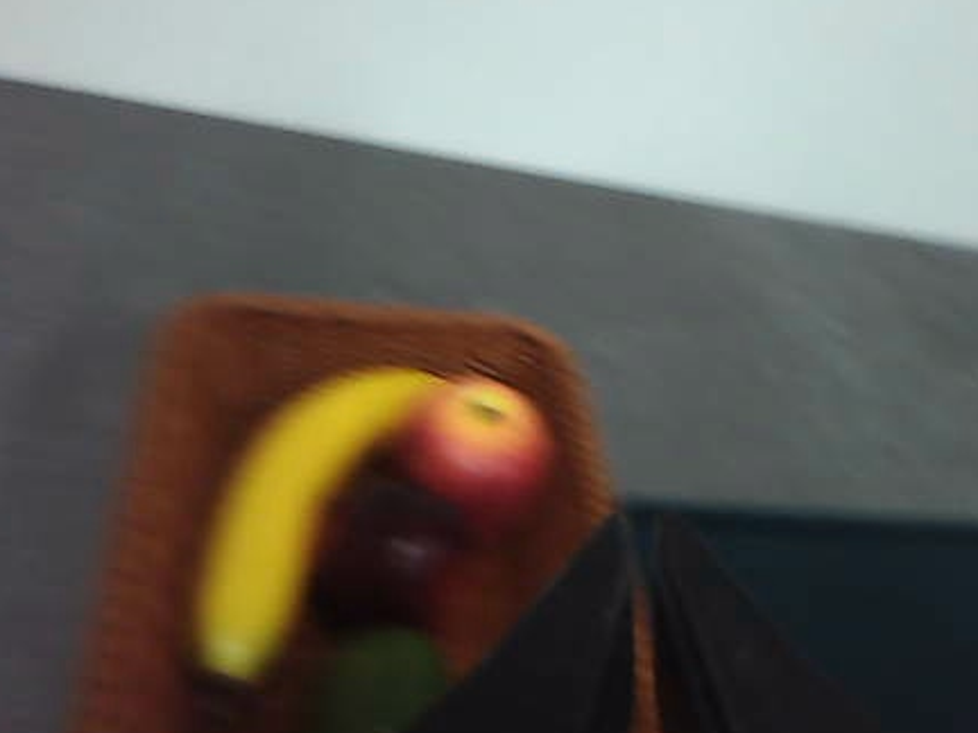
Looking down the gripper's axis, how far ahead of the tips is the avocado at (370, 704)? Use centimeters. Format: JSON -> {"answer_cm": 17.3}
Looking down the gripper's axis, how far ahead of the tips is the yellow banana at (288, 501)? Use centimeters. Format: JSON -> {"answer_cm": 26.1}
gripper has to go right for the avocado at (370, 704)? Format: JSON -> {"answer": false}
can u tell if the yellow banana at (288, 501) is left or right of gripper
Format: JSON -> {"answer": "left"}
